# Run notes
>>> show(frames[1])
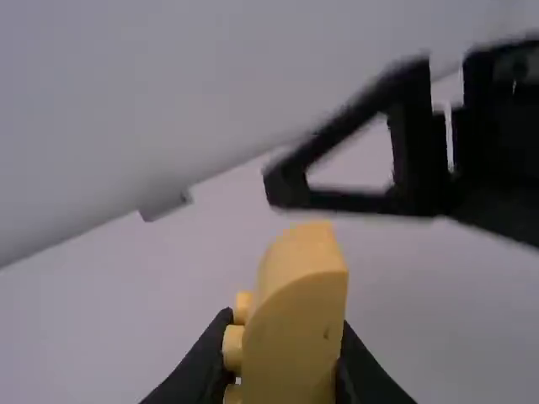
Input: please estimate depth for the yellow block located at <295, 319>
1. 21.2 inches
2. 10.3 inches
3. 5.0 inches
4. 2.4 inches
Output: 4.
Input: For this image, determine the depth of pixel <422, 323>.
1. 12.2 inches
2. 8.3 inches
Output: 1.
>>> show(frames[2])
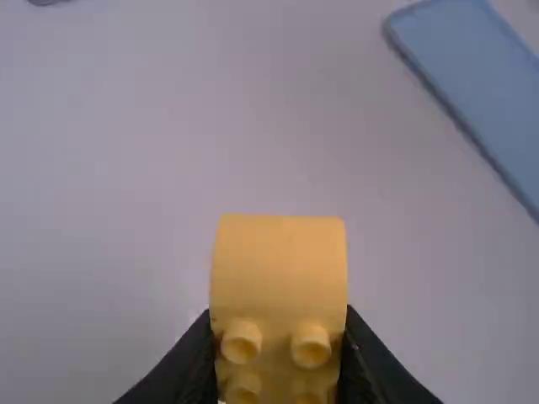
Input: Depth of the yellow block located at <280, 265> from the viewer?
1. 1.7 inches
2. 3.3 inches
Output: 2.
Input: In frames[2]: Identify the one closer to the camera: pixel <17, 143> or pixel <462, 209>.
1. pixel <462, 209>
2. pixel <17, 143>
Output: 2.
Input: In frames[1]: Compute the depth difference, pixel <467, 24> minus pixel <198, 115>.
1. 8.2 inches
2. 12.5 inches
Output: 1.
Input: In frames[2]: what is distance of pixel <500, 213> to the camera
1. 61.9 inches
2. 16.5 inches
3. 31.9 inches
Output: 2.
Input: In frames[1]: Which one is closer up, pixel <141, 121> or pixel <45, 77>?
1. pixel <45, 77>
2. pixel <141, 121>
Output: 1.
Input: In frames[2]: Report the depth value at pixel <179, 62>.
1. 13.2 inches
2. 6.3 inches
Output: 1.
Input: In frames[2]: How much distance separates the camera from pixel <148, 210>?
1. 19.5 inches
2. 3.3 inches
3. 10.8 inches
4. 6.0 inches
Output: 3.
